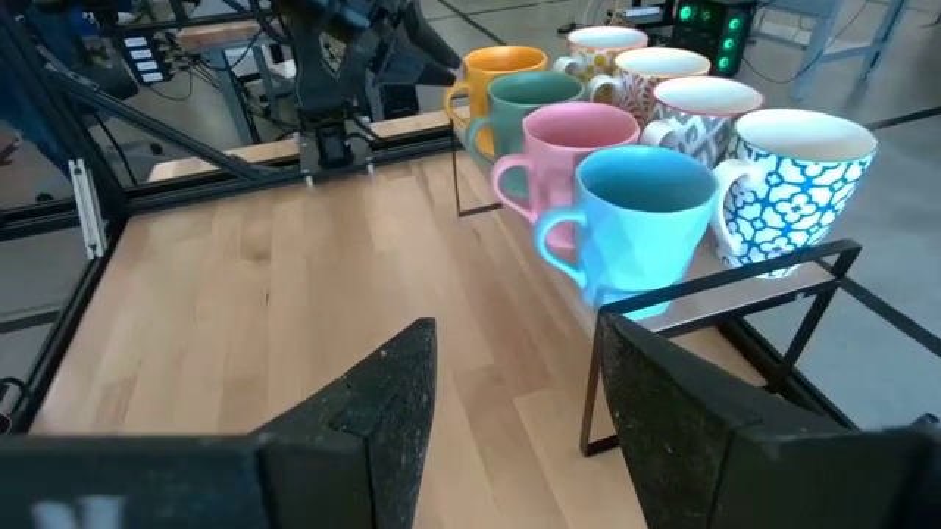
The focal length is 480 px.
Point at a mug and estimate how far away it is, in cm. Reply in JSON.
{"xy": [638, 213], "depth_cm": 28.0}
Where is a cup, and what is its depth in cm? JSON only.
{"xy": [569, 130], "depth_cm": 39.5}
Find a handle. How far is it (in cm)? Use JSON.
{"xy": [560, 215], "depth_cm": 30.5}
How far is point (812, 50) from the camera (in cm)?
271.0
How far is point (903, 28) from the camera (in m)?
3.55
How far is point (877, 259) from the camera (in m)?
1.72
